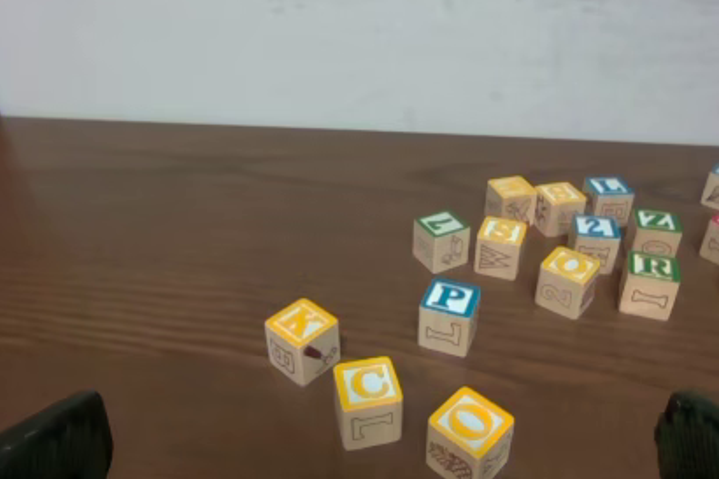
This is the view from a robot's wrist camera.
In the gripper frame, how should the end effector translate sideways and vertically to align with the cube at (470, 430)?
right: 41 mm / down: 122 mm
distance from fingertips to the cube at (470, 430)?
174 mm
